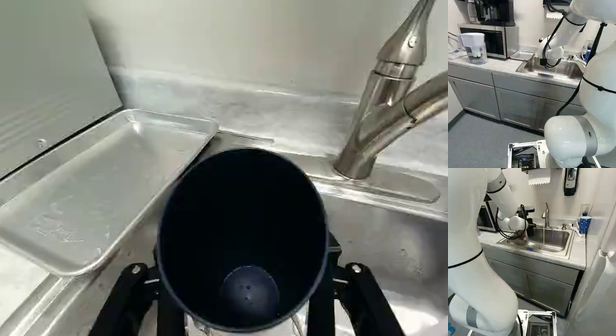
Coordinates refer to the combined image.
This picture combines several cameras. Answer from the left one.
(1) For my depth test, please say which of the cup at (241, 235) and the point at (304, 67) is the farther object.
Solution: point at (304, 67)
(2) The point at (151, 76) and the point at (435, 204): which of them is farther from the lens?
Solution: point at (151, 76)
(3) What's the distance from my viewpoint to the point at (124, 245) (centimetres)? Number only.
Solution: 25.6
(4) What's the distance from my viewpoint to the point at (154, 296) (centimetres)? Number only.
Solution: 11.5
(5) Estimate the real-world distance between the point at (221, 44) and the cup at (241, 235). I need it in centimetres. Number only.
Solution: 34.8
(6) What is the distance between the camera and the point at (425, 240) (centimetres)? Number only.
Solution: 26.4
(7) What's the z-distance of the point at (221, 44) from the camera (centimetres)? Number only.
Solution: 37.2
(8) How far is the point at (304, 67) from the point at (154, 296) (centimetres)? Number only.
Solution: 37.8
